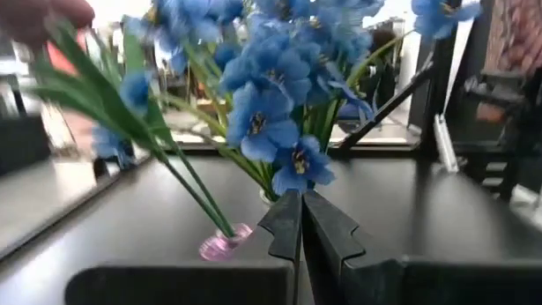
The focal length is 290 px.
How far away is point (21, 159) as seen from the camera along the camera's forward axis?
9.946 feet

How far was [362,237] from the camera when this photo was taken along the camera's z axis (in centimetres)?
6.8

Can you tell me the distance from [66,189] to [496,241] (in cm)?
304.7

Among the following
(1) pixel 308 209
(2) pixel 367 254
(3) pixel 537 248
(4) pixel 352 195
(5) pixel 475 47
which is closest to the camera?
(2) pixel 367 254

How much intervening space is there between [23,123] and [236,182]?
11.630 feet

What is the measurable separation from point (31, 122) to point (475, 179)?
3972 millimetres

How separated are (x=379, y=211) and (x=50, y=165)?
12.056 ft

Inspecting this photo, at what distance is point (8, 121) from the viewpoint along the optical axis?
2.904 m

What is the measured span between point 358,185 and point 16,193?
3057 millimetres

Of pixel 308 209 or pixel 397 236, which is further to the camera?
pixel 397 236

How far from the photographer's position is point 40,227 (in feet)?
1.407

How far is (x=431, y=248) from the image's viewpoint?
388 mm

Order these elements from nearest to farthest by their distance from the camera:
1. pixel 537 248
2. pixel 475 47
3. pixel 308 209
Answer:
pixel 308 209, pixel 537 248, pixel 475 47

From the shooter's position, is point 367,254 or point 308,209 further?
point 308,209

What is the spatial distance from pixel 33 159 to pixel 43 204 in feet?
3.969

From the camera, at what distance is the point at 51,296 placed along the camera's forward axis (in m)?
0.320

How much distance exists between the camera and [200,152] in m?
0.785

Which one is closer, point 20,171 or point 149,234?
point 149,234

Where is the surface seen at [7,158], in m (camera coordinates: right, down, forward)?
(-2.656, 0.058, 2.905)

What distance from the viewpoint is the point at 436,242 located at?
39.8 cm

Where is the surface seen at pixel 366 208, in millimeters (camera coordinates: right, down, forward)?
(166, 97, 492)

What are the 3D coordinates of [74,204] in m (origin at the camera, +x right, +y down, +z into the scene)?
(-0.341, 0.091, 0.497)

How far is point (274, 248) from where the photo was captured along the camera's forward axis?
2.46 inches
